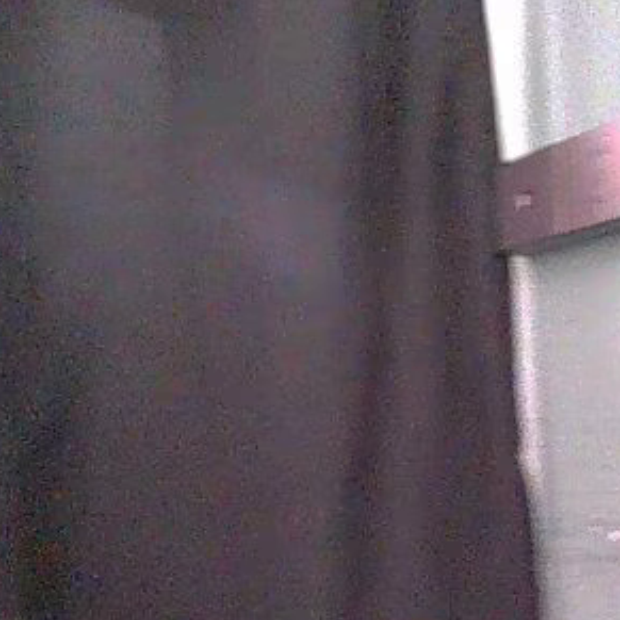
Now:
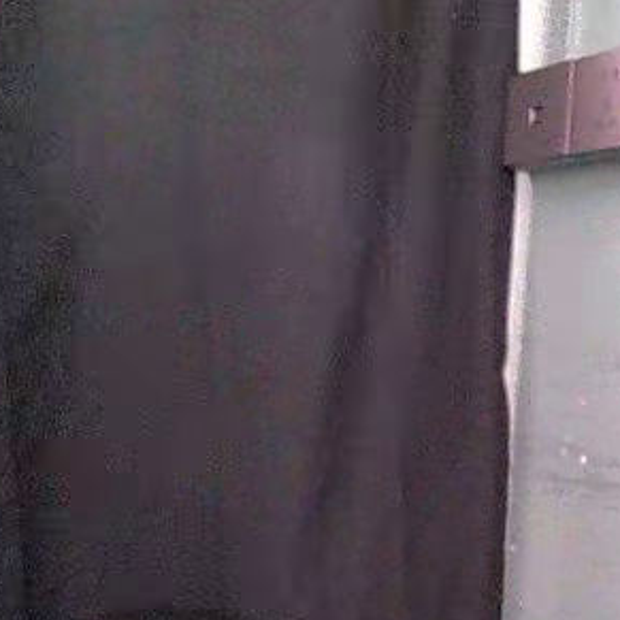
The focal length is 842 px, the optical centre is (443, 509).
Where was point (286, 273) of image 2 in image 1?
[292, 379]
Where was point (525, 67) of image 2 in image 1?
[509, 156]
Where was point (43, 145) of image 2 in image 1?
[42, 278]
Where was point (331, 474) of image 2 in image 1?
[356, 577]
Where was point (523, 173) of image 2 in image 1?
[518, 258]
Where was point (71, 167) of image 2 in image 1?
[70, 296]
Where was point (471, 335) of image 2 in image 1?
[485, 421]
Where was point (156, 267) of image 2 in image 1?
[162, 386]
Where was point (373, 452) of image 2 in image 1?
[397, 550]
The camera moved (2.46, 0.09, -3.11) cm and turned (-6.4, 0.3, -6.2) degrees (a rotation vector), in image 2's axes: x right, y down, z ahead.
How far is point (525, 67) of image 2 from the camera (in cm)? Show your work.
Match in image 1: (509, 156)
Lens distortion: small
Without the rotation = (509, 156) rotated by (6.4, -0.3, 6.2) degrees = (553, 50)
Shift in x = 553 - 525 = 28 px
Pixels from centre = 553 - 443 = 110 px
Depth = (focal length * move right - pixels from centre * move ahead) / shift = (842 * 2.46 - 110 * (-3.11)) / 28 = (2071.32 - (-342.1)) / 28 = 2413.42 / 28 = 86.2 cm
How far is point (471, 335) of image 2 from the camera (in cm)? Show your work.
Match in image 1: (485, 421)
Lens distortion: small
Without the rotation = (485, 421) rotated by (6.4, -0.3, 6.2) degrees = (496, 330)
Shift in x = 496 - 471 = 25 px
Pixels from centre = 496 - 443 = 53 px
Depth = (focal length * move right - pixels from centre * move ahead) / shift = (842 * 2.46 - 53 * (-3.11)) / 25 = (2071.32 - (-164.83)) / 25 = 2236.15 / 25 = 89.4 cm
